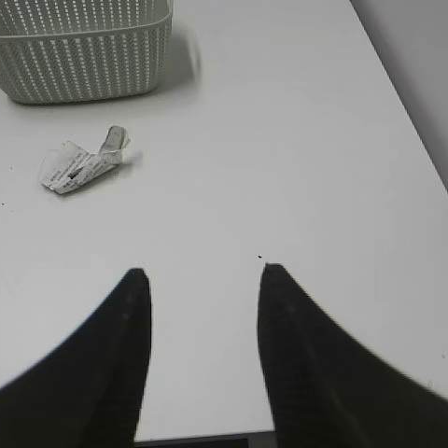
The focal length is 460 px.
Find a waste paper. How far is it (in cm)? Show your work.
Position in the image: (84, 163)
Edge pixels: (41, 183), (127, 134)
Apparent size = √((127 − 41)² + (183 − 134)²) = 99 px
True size ≈ 9.2 cm
Distance = focal length × true size ÷ apparent size = 460 × 9.2 ÷ 99 = 42.7 cm
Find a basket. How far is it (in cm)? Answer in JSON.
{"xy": [70, 56], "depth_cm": 45.3}
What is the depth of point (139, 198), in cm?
42.8
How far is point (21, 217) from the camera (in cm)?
41.2
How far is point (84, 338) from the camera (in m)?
0.083
